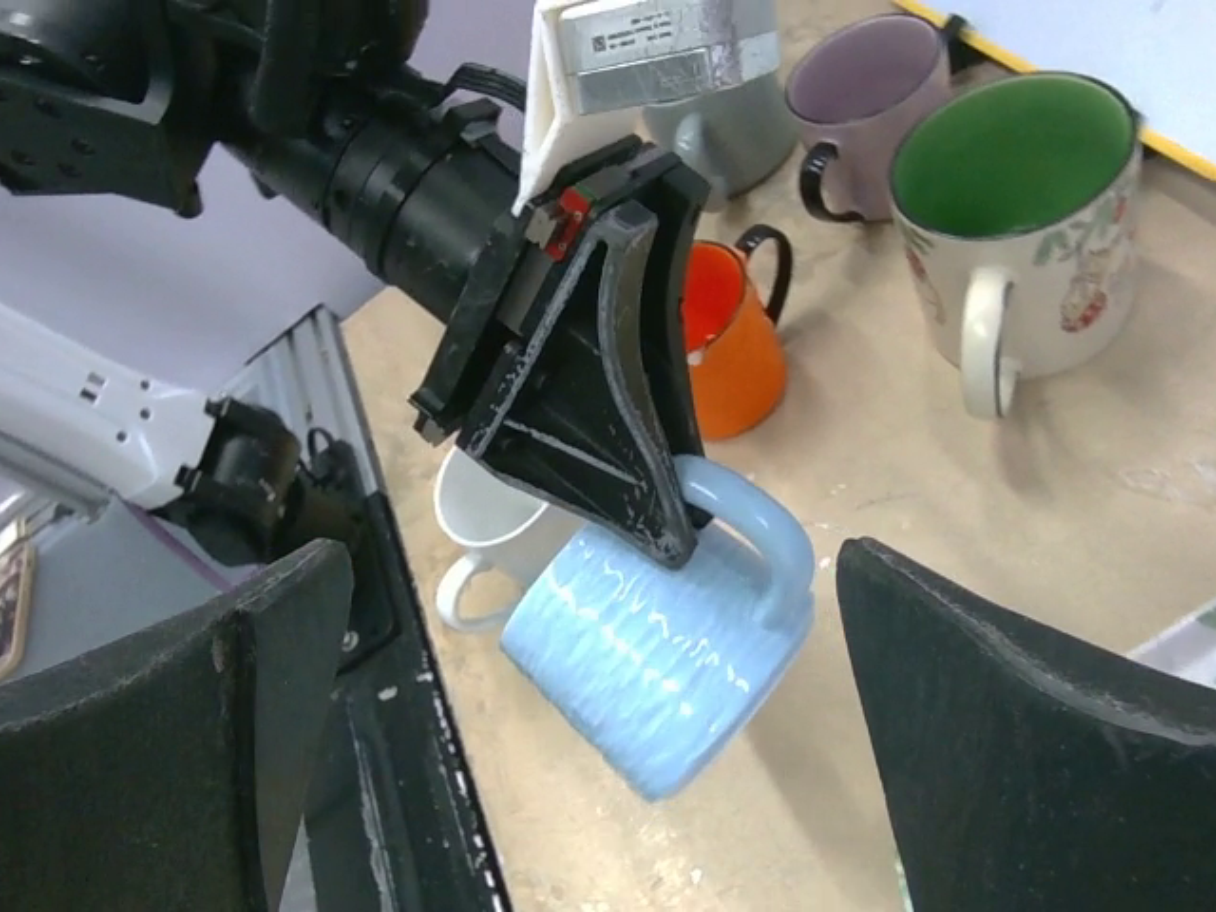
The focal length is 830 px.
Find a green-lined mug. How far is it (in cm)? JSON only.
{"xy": [1015, 175], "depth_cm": 40.7}
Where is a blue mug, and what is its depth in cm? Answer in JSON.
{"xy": [656, 646], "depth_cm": 27.5}
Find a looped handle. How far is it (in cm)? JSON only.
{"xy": [757, 232], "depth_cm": 46.5}
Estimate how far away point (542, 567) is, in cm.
45.7
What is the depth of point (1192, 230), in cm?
42.1
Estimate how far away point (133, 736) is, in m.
0.080
